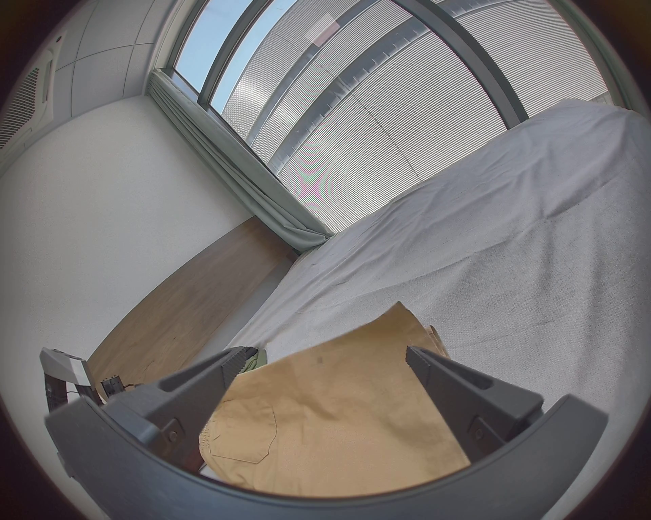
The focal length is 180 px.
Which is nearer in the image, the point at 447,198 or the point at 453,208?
the point at 453,208

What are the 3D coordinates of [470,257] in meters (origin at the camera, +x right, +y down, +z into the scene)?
(0.232, -0.004, 0.229)

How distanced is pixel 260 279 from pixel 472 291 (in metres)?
1.11

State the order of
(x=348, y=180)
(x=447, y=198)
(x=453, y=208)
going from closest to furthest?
(x=453, y=208) → (x=447, y=198) → (x=348, y=180)

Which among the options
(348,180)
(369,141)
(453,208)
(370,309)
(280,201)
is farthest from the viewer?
(280,201)

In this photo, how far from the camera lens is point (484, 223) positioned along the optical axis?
250mm

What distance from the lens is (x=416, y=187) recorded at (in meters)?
0.73

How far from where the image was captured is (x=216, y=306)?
0.86m

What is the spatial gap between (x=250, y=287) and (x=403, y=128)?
126.0 cm

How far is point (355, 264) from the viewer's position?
537 millimetres

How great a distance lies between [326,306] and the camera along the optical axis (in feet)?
1.47

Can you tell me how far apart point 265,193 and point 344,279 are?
923 millimetres

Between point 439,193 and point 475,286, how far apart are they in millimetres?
436

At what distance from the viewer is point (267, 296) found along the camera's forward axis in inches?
42.87

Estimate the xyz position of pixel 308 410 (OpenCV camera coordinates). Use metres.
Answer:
(-0.023, 0.204, 0.193)

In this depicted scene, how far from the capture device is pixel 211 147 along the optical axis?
39.47 inches

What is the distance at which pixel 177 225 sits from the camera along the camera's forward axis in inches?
34.66

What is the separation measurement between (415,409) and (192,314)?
39.76 inches

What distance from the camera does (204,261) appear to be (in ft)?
3.00

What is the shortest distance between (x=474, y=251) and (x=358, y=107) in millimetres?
959

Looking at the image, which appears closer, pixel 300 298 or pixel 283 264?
pixel 300 298

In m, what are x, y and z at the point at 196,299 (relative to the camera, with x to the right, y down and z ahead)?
(-0.686, 0.212, 0.803)
